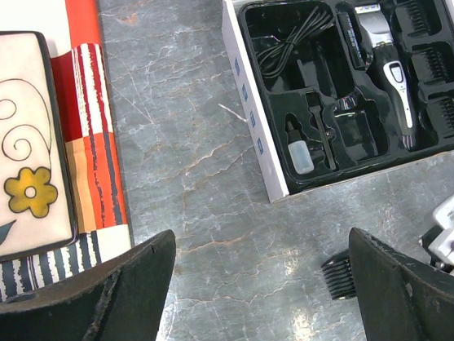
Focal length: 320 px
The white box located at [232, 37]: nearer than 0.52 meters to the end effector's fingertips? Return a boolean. true
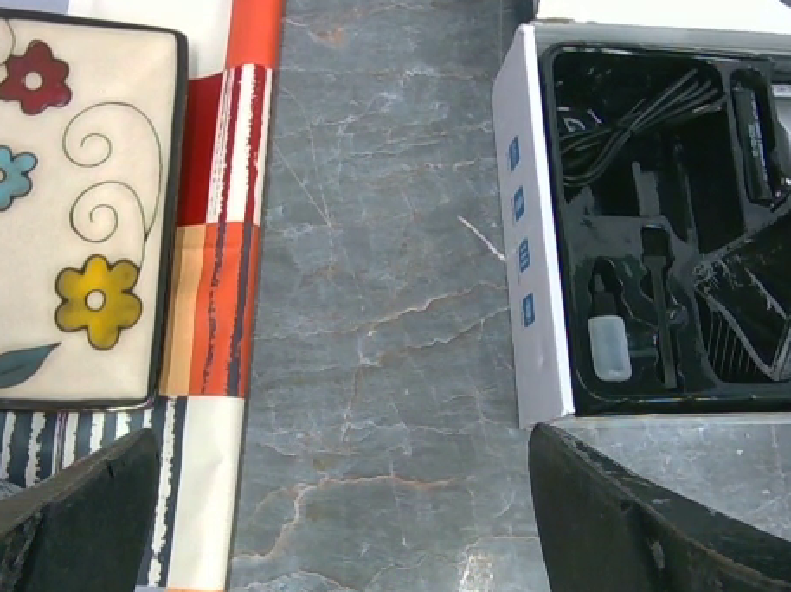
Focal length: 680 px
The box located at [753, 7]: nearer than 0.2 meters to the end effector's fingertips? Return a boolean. false
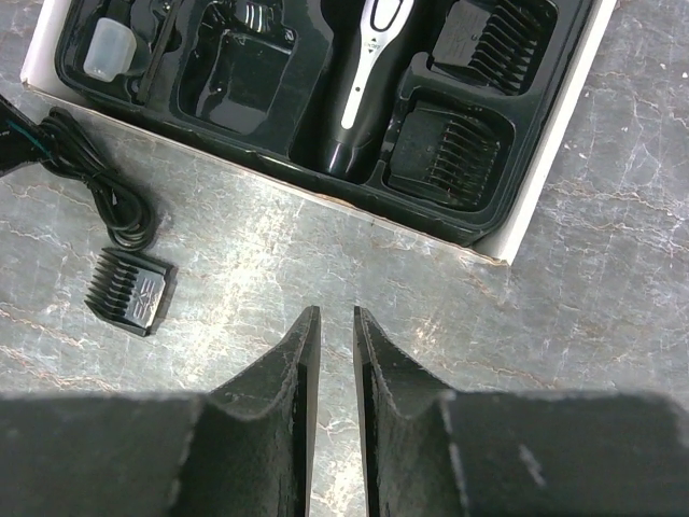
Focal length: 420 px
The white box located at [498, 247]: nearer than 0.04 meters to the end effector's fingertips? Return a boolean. false
